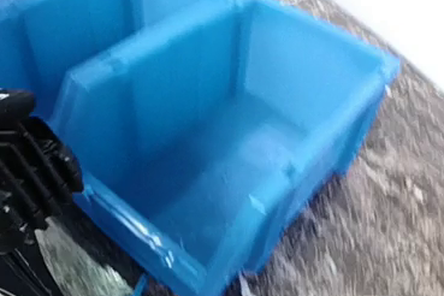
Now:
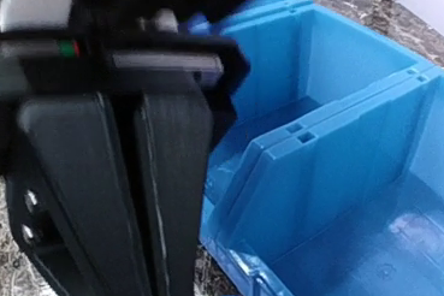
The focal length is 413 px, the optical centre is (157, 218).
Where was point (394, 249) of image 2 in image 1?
[231, 157]
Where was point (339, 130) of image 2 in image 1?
[150, 54]
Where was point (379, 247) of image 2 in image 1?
[216, 157]
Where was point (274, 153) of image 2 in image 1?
[85, 80]
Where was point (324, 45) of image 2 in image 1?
out of view
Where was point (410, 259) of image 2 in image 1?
[248, 164]
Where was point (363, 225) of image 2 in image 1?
[200, 141]
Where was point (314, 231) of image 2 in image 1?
[152, 152]
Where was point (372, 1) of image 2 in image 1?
out of view
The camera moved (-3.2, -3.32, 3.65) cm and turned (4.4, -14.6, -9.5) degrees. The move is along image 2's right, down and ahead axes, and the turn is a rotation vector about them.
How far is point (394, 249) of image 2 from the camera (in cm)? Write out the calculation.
In image 1: (231, 157)
Lens distortion: too large to triangulate
Depth ≈ 29.8 cm
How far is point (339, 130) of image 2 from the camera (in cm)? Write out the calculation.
In image 1: (150, 54)
Lens distortion: too large to triangulate
Depth ≈ 24.1 cm
